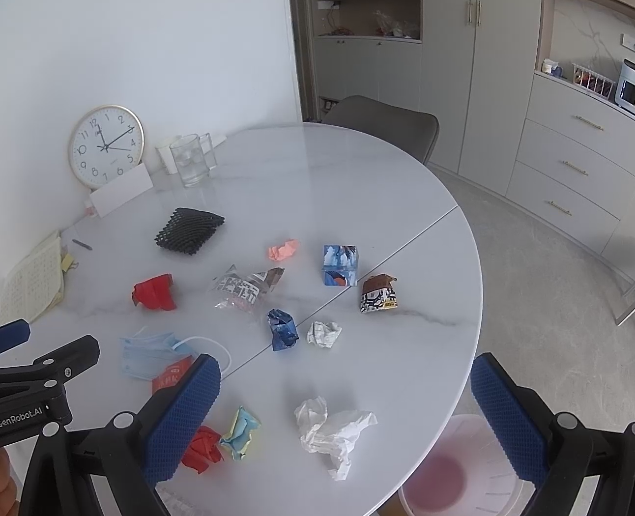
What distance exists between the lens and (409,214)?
1.872ft

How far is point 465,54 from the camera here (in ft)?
4.627

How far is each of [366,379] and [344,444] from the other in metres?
0.093

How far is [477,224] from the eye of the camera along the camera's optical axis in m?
1.652

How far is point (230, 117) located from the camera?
97.2 cm

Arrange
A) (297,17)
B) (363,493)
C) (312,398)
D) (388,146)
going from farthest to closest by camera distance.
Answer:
(297,17), (388,146), (312,398), (363,493)

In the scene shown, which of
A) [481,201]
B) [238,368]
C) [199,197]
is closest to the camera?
[238,368]

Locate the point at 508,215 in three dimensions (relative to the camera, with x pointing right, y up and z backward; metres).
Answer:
(1.238, 0.291, -1.689)

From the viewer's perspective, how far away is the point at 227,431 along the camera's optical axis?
0.316 meters

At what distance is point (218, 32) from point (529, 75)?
5.240 ft

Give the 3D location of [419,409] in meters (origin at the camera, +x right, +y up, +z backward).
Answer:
(0.118, -0.178, -0.311)

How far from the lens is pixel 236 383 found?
36.2cm

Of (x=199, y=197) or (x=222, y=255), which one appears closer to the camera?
(x=222, y=255)

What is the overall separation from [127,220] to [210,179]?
255 mm

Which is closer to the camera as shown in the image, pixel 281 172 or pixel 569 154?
pixel 281 172

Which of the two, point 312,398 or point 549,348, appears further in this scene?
point 549,348

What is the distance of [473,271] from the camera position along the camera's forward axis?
17.77 inches

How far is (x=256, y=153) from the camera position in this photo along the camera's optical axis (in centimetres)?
85.2

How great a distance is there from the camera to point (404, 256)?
490mm

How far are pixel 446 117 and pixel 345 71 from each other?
1.035 meters

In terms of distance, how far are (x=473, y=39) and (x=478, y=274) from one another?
174.1 centimetres

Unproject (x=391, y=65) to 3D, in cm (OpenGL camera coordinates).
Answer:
(52.1, 146.8, -190.8)

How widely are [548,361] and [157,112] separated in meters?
1.783
